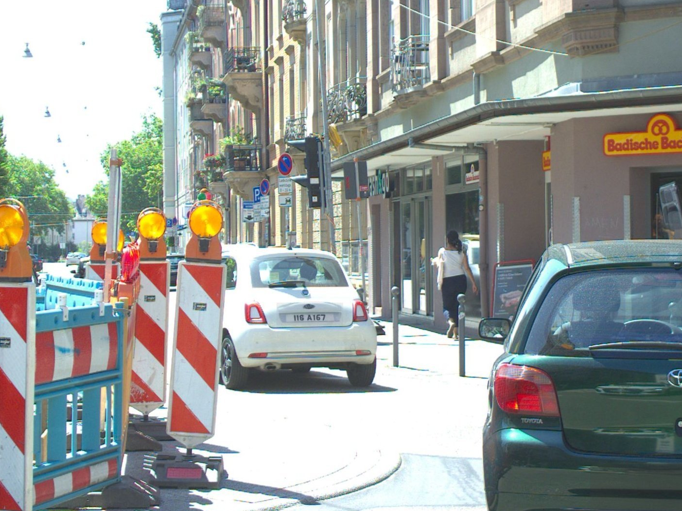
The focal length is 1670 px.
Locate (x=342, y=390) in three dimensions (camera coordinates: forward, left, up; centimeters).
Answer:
(1745, -2, -141)

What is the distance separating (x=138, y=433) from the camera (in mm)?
9095

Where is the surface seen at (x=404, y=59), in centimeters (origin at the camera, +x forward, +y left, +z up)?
(3848, -146, 449)

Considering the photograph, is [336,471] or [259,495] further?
[336,471]

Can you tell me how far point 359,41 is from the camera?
4362 cm

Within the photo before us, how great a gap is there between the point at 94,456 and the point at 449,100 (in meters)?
22.8

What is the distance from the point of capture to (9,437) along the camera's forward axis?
770cm

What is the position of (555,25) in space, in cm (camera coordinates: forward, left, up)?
(2409, -309, 331)

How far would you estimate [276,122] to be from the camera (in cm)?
6971

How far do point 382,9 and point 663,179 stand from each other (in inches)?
826

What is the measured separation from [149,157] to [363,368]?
22.7 feet

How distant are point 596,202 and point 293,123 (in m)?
41.5

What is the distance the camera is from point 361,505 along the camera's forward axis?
9.40 meters

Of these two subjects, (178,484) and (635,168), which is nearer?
(178,484)

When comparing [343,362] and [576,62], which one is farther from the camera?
[576,62]

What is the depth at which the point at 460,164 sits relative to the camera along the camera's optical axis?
3112 centimetres

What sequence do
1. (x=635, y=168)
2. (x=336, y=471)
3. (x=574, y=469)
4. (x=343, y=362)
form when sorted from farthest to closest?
(x=635, y=168), (x=343, y=362), (x=336, y=471), (x=574, y=469)

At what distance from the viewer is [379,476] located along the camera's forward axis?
33.8ft

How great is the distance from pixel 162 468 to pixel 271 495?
649 mm

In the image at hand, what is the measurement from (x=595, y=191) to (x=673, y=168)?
1.40 metres

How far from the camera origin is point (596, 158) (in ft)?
70.5

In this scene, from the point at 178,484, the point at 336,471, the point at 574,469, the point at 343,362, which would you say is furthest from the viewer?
the point at 343,362

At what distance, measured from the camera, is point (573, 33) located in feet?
72.5
